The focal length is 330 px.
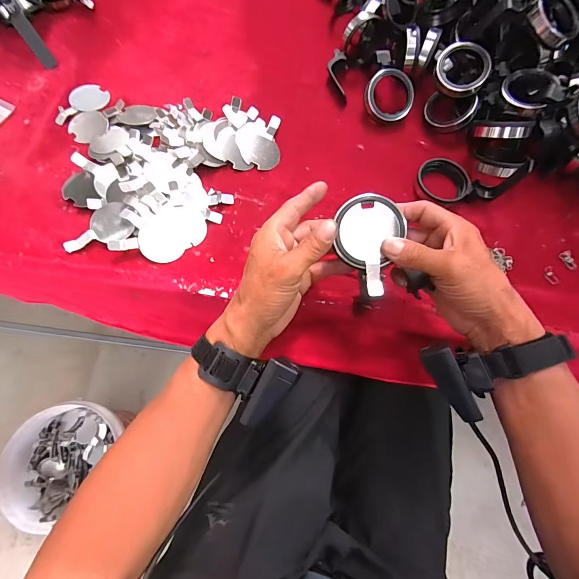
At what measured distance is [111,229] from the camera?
15.93 inches

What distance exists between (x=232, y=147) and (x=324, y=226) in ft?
0.77

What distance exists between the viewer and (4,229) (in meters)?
0.41

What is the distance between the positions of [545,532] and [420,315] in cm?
21.5

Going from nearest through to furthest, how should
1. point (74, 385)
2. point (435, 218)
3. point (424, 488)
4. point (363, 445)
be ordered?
point (435, 218)
point (424, 488)
point (363, 445)
point (74, 385)

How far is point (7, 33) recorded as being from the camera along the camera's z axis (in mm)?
508

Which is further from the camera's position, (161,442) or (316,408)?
(316,408)

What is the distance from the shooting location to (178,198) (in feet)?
1.39

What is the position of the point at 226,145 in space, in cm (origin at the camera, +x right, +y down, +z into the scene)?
(-8.6, -19.7, 45.3)

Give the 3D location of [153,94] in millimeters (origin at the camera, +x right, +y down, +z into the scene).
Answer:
(-205, -293, 496)

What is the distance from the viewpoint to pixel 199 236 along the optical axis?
418 mm

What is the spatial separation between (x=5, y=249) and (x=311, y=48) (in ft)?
1.78

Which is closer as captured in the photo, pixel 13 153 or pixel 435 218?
pixel 435 218

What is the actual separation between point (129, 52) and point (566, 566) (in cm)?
79.0

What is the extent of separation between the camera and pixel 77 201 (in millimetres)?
417

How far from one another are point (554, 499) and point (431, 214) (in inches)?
9.79

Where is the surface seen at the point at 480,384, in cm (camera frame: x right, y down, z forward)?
(16.0, 7.9, 27.7)

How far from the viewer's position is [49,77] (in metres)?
0.50

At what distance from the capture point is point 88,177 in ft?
1.40

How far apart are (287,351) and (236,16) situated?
58.2cm

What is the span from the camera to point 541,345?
262mm

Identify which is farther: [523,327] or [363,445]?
[363,445]

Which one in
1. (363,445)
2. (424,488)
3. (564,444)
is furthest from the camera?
(363,445)
